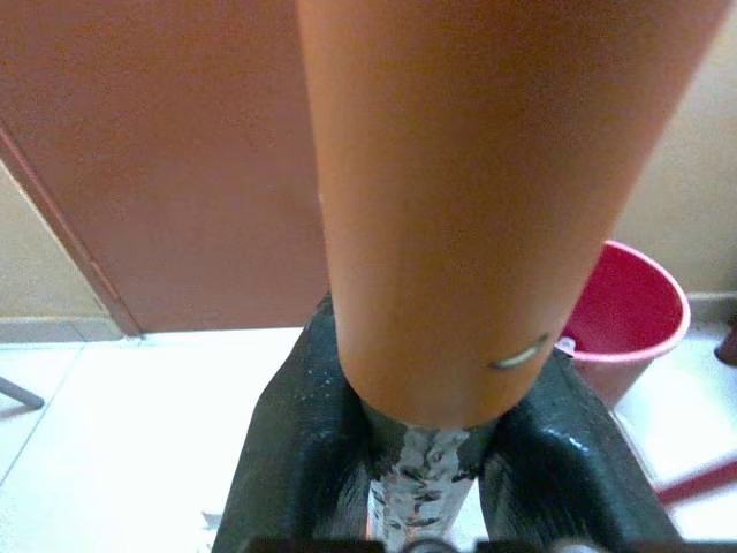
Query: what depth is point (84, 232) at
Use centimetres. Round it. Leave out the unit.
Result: 86
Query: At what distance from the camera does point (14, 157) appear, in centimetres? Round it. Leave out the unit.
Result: 76
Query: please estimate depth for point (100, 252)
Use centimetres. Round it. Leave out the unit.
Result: 89
